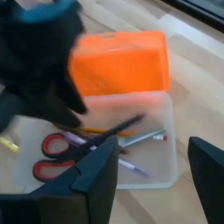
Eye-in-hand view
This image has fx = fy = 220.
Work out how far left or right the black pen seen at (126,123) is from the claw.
left: 1.1 in

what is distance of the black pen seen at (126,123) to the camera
13.3 in

